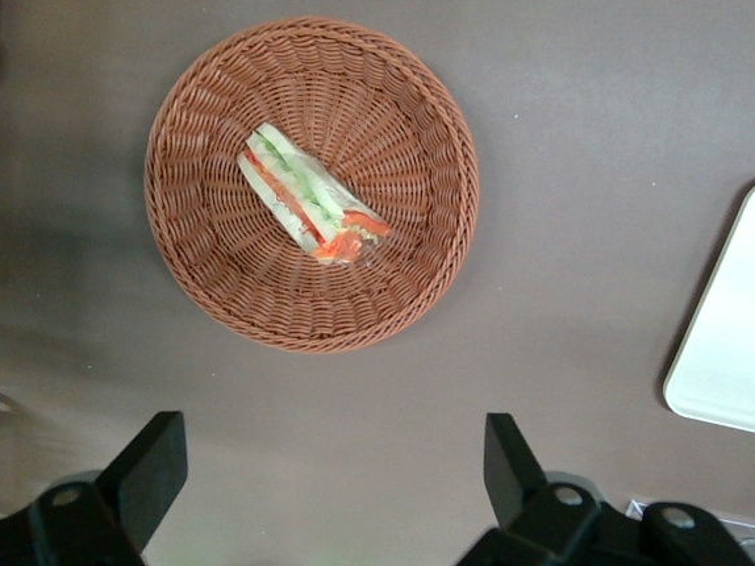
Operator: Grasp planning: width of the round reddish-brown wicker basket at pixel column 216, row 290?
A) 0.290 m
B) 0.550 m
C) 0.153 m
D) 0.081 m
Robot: A
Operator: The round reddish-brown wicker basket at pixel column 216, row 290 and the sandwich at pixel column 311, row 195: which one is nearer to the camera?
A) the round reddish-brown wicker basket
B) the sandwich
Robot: B
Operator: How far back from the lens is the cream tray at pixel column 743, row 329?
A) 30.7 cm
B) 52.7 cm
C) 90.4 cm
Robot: B
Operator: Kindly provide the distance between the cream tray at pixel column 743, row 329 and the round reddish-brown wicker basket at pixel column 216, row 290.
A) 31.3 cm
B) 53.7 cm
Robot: B
